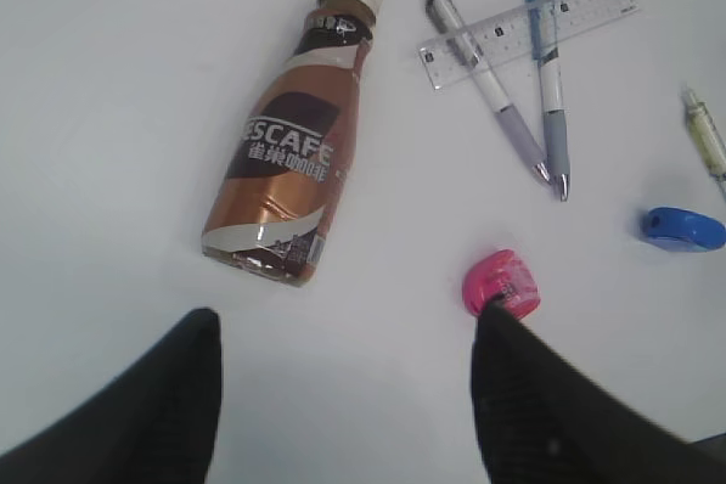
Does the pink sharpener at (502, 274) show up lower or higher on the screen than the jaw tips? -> The pink sharpener at (502, 274) is higher in the frame.
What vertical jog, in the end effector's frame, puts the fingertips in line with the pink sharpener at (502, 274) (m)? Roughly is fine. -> Move 0.09 m down.
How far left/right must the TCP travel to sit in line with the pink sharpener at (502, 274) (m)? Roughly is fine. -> Roughly 0.09 m to the right.
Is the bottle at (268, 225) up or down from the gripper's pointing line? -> The gripper should go down.
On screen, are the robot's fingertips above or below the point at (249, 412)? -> In the camera image, the robot's fingertips are above the point at (249, 412).
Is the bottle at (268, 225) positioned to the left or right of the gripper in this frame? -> Looks like left.
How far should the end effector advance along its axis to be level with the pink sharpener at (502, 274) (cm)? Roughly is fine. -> 20 cm.
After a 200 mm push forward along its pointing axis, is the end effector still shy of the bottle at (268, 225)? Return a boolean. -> false
